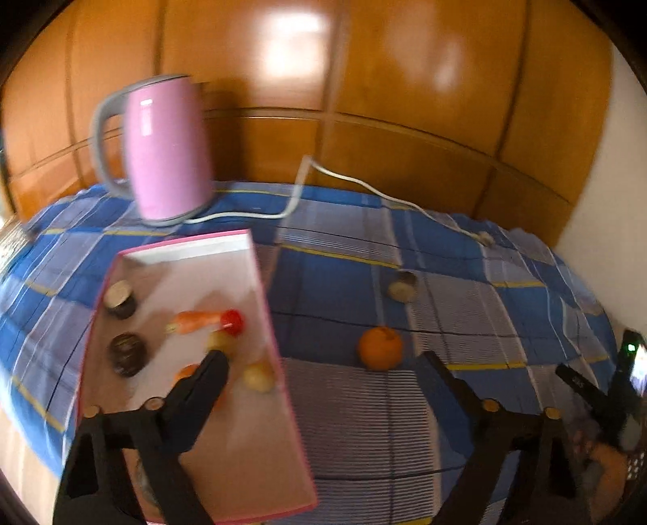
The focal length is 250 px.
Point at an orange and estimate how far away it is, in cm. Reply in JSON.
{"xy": [380, 343], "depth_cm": 20.4}
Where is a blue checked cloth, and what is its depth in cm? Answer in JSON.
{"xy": [504, 312], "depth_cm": 29.9}
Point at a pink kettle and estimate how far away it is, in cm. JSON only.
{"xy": [167, 164], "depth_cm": 28.3}
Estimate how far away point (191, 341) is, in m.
0.208
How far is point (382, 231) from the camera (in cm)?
39.8
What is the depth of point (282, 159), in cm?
46.1
